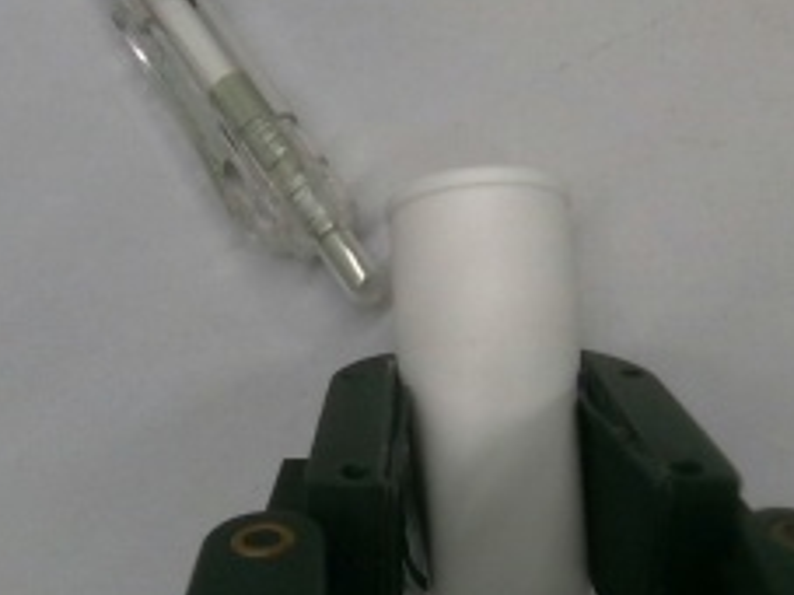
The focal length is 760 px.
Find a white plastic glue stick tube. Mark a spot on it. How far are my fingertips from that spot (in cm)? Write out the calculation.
Where the fingertips would meet: pixel (471, 425), depth ~ 11.4 cm
White plastic glue stick tube: pixel (480, 222), depth ~ 7.9 cm
Forward = object depth - fingertip depth = 7.9 - 11.4 = -3.5 cm
Right of the fingertips ~ -0.2 cm
Down from the fingertips ~ -2.3 cm
Straight-line distance = sqrt(forward**2 + right**2 + down**2) = sqrt((-3.5)**2 + (-0.2)**2 + (-2.3)**2) = 4.2 cm
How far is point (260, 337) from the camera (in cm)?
11.4
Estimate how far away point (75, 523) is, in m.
0.11
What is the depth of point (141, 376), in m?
0.11
